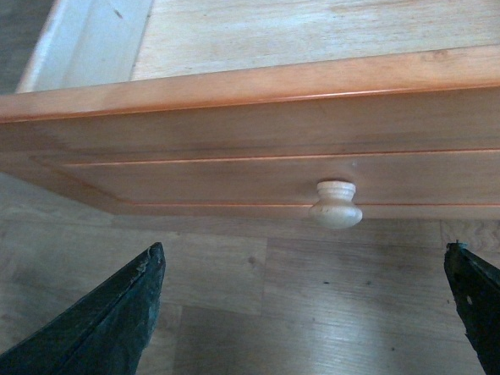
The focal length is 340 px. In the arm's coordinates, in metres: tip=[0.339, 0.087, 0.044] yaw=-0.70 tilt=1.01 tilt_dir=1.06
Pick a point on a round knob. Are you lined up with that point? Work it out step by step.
Round knob: at (335, 212)
Going straight down, the gripper lands at: (360, 323)
Offset right in the image ≈ 0.009 m (measured parallel to the ground, though from here the point appears left of the landing spot)
Offset up in the image ≈ 0.027 m
Image right, in the arm's axes = (cos(yaw), sin(yaw)) = (cos(-0.70), sin(-0.70)) = (0.765, -0.644)
Image up, in the arm's axes = (-sin(yaw), cos(yaw)) = (0.644, 0.765)
Move = offset right × image right + offset up × image up = 0.009 × (0.765, -0.644) + 0.027 × (0.644, 0.765) = (0.024, 0.015) m
Goal = tip + move = (0.339, 0.087) + (0.024, 0.015) = (0.363, 0.102) m
Length of the move = √(0.024² + 0.015²) = 0.028 m
Lined up (within 0.02 m)? 0.028 ≥ 0.02, so no
